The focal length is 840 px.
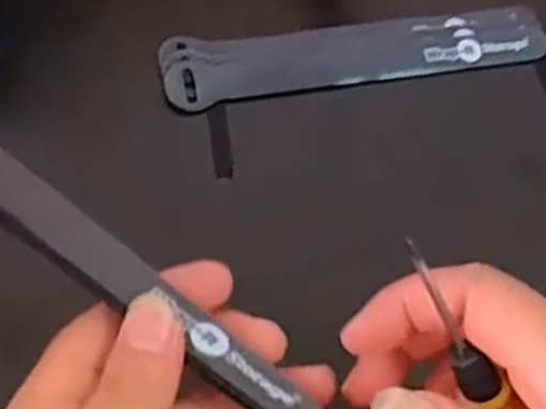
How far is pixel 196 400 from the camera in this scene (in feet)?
0.935

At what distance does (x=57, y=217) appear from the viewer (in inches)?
10.77

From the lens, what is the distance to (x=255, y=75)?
1.369 feet

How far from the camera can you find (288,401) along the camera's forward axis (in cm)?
25.9

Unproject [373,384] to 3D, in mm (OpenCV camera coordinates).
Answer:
(33, 59, 270)

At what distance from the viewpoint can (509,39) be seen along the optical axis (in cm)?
44.3

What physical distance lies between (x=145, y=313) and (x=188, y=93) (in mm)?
188

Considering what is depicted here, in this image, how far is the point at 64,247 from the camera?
26.7 cm

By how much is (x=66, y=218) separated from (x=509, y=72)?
10.19 inches

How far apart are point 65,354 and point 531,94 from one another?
0.921ft

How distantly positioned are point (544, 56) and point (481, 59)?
0.110ft

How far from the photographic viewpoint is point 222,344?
0.864ft

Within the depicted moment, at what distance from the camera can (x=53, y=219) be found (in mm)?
272

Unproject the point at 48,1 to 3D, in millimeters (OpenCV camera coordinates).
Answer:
(-130, -117, 497)

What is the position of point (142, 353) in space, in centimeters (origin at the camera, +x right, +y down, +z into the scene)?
(-3.8, 4.4, 24.5)

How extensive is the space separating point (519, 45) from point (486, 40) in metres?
0.018

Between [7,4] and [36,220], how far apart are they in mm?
262

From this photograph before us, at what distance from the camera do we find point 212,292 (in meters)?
0.282
